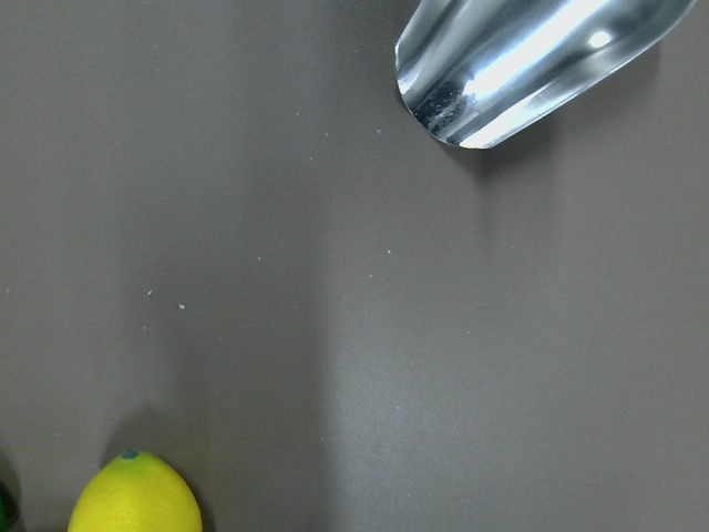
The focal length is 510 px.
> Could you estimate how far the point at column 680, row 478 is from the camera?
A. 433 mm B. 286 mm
B. 286 mm
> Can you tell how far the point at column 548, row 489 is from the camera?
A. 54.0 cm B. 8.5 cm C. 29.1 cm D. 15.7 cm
C. 29.1 cm
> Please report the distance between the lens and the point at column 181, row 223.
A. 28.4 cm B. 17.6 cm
A. 28.4 cm
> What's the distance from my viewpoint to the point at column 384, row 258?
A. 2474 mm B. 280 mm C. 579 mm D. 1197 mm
B. 280 mm
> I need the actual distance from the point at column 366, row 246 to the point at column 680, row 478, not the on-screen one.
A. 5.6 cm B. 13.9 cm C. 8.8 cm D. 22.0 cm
D. 22.0 cm
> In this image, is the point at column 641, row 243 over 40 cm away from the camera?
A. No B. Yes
A. No
